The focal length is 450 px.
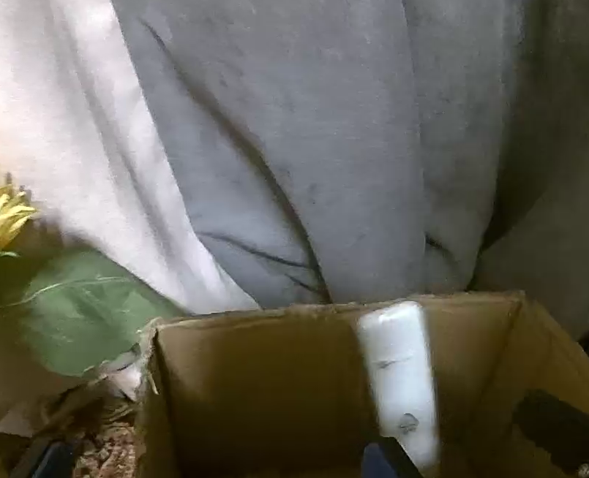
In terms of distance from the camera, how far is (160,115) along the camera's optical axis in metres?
0.271

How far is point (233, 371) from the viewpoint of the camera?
228 millimetres

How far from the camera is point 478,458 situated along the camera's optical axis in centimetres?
28.9

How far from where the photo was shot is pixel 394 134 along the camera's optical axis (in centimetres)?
20.4

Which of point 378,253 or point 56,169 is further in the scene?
point 378,253

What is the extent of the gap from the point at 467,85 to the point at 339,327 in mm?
144

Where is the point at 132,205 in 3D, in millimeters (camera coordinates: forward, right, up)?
(239, -89, 21)

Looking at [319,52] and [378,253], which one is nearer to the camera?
[319,52]

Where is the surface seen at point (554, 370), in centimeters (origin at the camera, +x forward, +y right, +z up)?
(22.4, 15.6, -6.7)

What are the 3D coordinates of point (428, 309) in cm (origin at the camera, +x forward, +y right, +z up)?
(23.8, 7.4, -3.6)

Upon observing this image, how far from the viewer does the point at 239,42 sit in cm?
19.1

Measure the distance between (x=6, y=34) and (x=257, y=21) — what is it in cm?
11.4

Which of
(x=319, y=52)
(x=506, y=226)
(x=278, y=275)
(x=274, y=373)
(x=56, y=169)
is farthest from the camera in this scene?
(x=278, y=275)

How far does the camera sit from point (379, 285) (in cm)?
26.2

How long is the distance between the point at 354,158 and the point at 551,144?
0.128 meters

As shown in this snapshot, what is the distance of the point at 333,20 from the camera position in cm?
17.0

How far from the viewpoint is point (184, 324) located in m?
0.211

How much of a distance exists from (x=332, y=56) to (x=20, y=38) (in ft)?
0.466

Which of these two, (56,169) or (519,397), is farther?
(519,397)

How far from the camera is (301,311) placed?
0.741ft

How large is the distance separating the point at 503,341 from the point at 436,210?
94 millimetres

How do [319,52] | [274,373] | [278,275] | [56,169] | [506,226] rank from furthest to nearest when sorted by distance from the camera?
[278,275] > [506,226] > [274,373] > [56,169] > [319,52]

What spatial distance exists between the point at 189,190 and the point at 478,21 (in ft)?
0.695
